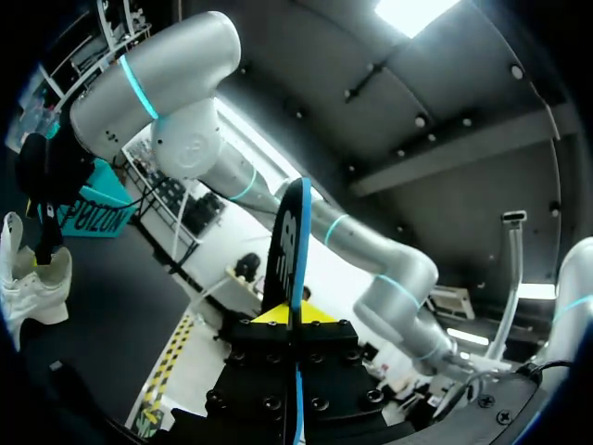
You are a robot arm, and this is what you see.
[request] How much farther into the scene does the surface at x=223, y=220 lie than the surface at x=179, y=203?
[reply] 0.55 metres
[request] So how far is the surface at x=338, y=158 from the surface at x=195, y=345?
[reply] 3.44 metres
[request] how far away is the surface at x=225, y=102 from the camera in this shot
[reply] 2.73 metres
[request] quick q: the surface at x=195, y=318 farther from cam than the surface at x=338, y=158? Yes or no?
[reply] no
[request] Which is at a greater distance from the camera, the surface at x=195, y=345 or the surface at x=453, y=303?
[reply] the surface at x=453, y=303
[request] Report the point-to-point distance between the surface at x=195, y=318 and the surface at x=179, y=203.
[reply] 1.56 metres
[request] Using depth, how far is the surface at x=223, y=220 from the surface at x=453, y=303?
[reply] 4.57 metres
